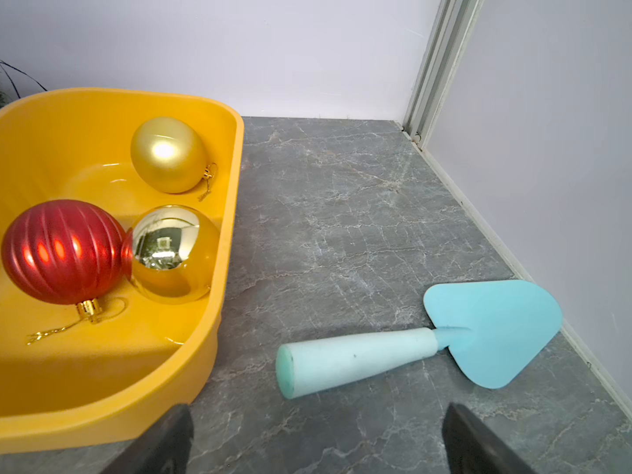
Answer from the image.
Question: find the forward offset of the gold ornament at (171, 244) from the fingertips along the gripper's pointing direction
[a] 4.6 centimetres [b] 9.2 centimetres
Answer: b

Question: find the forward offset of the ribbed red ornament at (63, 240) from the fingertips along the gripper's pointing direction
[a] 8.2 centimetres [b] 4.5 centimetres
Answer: a

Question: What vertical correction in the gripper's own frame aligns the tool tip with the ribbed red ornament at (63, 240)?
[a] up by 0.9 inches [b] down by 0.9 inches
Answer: a

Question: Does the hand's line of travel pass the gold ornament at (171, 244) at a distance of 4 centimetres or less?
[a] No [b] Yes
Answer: a

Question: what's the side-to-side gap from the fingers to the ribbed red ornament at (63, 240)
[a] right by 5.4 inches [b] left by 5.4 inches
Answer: b

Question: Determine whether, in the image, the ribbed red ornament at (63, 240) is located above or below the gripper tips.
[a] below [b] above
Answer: b

